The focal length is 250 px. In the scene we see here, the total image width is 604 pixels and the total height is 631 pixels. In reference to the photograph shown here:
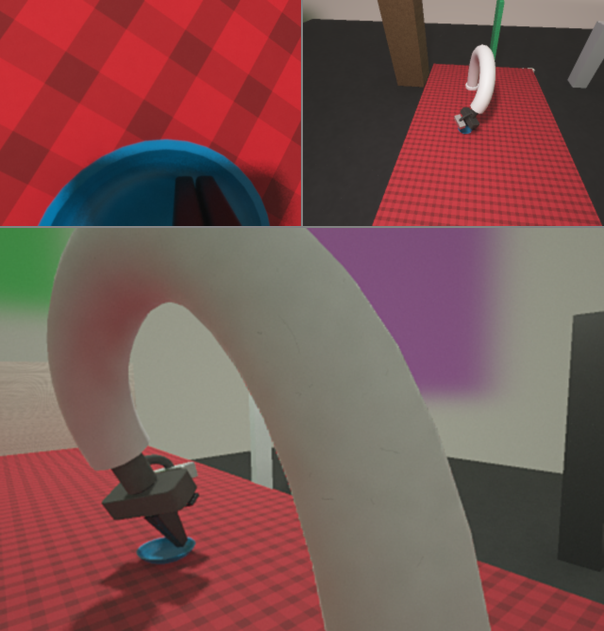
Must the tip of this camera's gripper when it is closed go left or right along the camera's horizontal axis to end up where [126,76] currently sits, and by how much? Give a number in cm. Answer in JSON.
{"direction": "left", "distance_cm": 2.2}

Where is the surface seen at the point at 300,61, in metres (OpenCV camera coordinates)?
(0.063, -0.022, 0.101)

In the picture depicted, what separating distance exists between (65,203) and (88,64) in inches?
1.76

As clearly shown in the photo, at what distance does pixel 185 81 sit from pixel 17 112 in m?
0.057

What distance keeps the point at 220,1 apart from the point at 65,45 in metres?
0.060

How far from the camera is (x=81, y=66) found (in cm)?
8.5

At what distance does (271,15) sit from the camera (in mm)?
98

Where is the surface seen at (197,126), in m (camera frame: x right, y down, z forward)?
(0.018, 0.005, 0.092)

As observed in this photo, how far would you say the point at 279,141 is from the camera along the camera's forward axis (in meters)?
0.099

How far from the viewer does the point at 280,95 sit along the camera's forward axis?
3.89 inches

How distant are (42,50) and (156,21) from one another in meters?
0.040

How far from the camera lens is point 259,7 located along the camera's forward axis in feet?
0.320

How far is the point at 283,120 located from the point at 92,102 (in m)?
0.076

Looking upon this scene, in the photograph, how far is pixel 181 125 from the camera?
0.091m

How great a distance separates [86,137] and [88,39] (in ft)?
0.109

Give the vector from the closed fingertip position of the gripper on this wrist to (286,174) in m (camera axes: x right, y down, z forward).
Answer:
(0.042, 0.000, 0.020)

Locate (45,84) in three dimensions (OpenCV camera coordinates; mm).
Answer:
(-34, -9, 83)

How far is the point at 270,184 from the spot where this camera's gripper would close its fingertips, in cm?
4.0

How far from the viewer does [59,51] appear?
0.276 feet

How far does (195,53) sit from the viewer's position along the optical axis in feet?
0.303

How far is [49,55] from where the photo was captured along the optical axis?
0.084 metres
